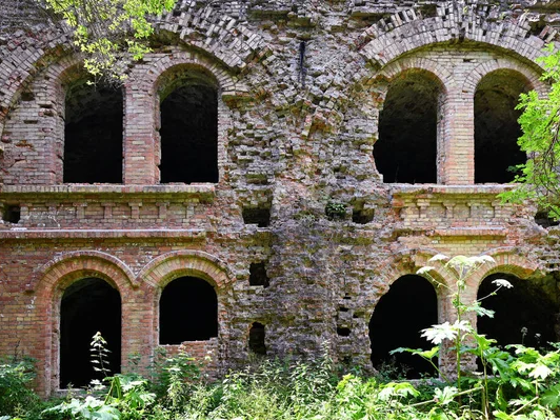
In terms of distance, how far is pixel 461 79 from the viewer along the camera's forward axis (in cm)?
894

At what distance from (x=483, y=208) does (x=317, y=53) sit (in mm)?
4207

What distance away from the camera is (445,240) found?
8.66 metres

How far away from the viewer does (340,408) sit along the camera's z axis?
5.77 meters

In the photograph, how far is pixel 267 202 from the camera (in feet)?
28.7

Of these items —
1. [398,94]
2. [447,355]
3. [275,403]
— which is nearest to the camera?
[275,403]

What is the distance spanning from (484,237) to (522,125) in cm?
240

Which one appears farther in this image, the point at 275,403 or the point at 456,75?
the point at 456,75

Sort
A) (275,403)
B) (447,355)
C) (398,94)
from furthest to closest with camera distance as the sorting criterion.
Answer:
1. (398,94)
2. (447,355)
3. (275,403)

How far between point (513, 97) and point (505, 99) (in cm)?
26

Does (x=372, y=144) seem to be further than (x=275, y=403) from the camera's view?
Yes

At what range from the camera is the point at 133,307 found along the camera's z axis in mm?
8366

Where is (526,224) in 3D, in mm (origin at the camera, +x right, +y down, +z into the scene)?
(4529, 270, 8662)

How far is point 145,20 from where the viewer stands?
7.82 meters

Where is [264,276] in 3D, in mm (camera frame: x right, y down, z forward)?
(-278, 1219, 8824)

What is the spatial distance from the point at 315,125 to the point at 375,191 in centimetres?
162

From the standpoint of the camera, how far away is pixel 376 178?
8.83 m

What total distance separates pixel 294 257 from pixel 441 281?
9.12 ft

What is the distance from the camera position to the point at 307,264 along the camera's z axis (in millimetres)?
8318

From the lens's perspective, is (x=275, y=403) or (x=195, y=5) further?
(x=195, y=5)

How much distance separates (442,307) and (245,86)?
543cm

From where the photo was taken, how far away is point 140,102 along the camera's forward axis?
8835 millimetres

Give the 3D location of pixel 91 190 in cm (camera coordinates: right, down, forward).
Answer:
(-330, -35, 847)
